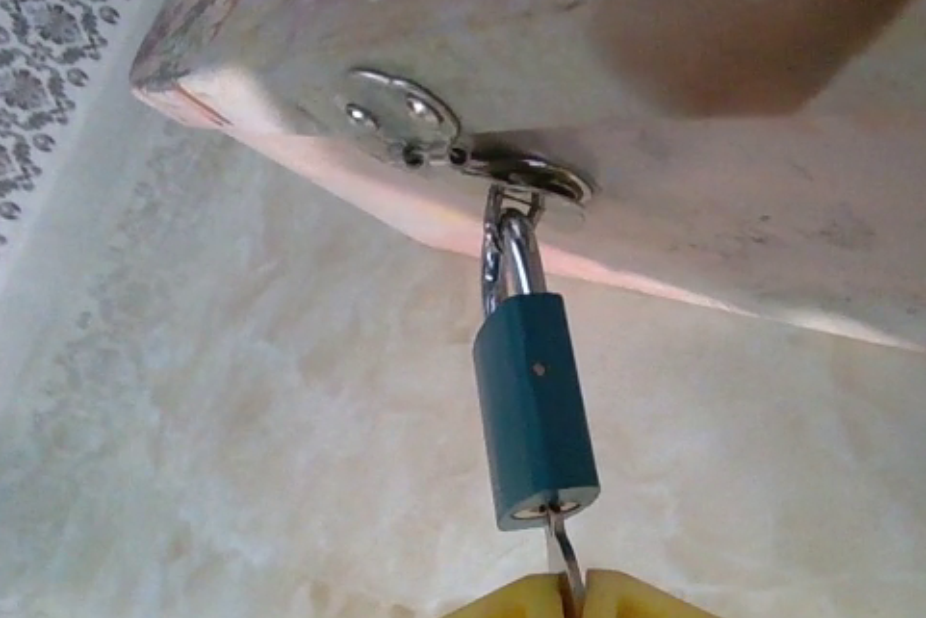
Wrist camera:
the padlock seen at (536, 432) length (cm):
4
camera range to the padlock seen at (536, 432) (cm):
8
